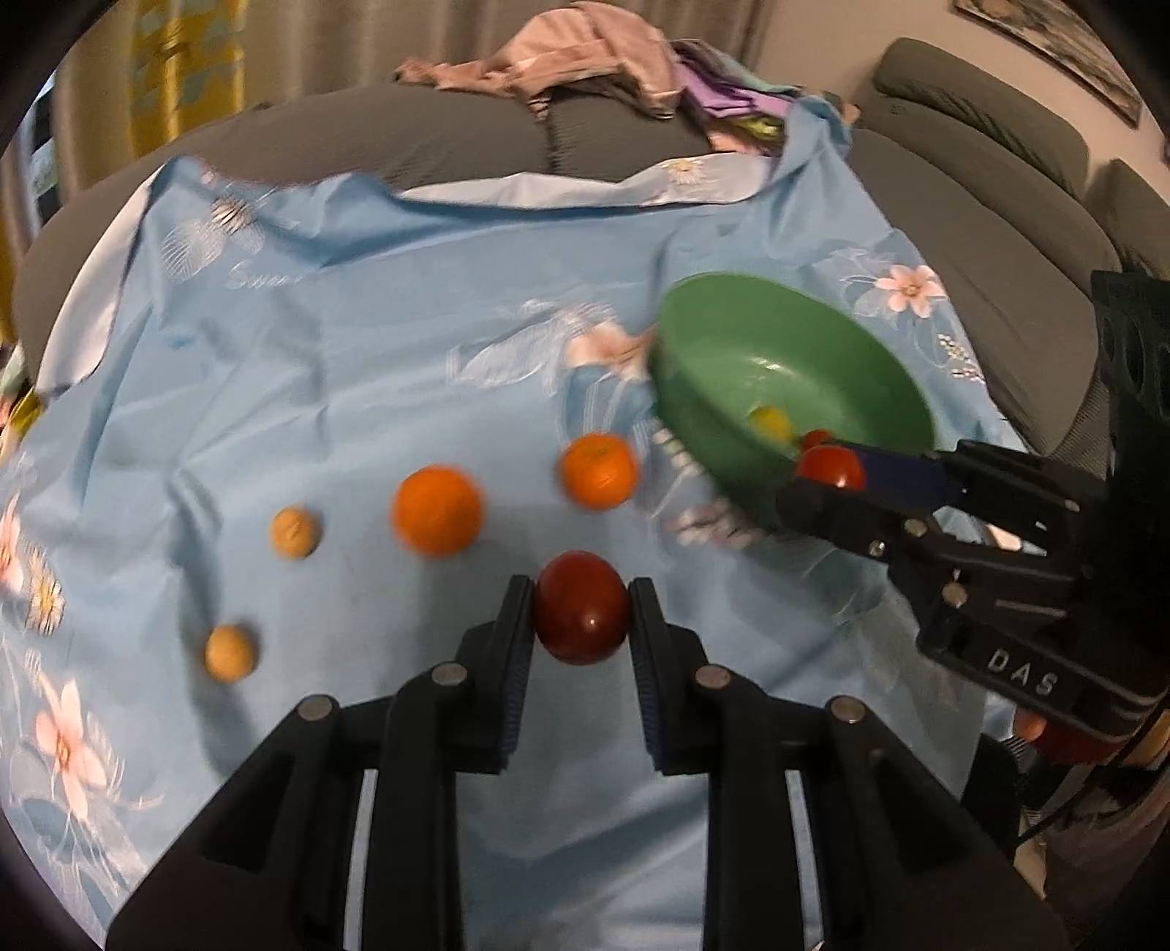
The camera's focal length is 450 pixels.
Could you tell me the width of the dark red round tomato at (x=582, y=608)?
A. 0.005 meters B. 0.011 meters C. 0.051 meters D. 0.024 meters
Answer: D.
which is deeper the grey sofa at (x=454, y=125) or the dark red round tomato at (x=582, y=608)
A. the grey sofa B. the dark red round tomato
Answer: A.
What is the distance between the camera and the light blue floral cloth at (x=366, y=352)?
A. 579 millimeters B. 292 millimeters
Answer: B.
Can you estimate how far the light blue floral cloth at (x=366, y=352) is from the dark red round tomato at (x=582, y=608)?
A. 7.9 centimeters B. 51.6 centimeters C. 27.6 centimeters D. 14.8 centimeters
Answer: C.
